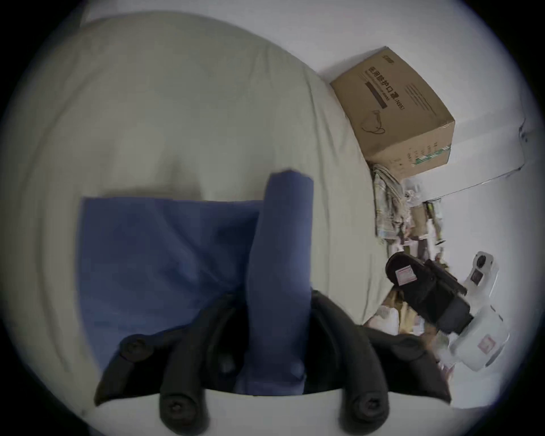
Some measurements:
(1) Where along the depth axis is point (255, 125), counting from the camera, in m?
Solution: 0.237 m
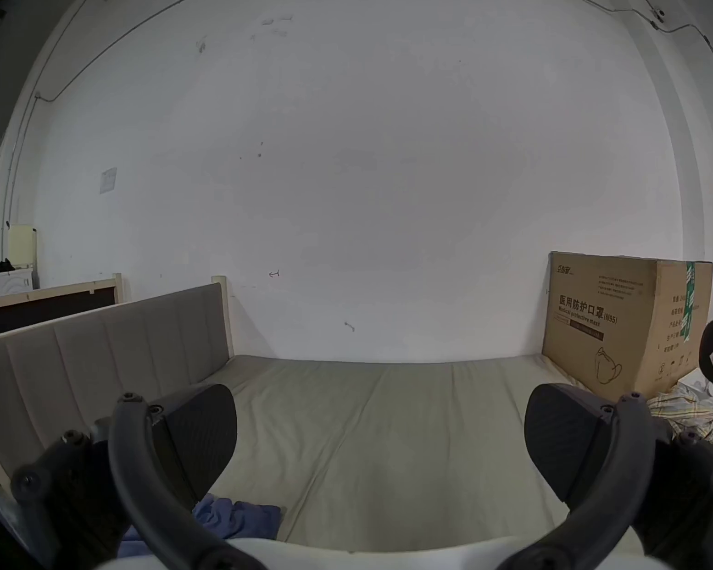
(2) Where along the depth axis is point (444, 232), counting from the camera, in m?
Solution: 1.001 m
